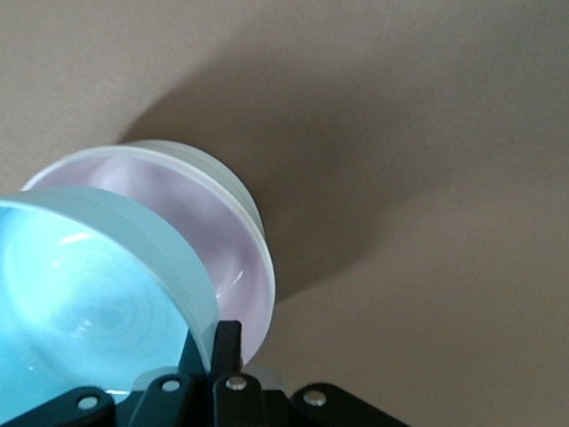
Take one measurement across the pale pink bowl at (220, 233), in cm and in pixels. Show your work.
Actual span ≈ 10.8 cm
Opposite edges: (88, 149), (275, 295)
Span in the image = √((275 − 88)² + (295 − 149)²) = 237 px
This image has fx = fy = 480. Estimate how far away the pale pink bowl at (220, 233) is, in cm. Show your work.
Depth = focal length × actual span ÷ span in the image = 480 × 10.8 ÷ 237 = 21.9 cm
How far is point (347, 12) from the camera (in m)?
0.194
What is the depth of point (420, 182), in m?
0.213
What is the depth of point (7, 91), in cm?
23.1
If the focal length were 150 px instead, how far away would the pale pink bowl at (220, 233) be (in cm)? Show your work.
Depth = focal length × actual span ÷ span in the image = 150 × 10.8 ÷ 237 = 6.8 cm
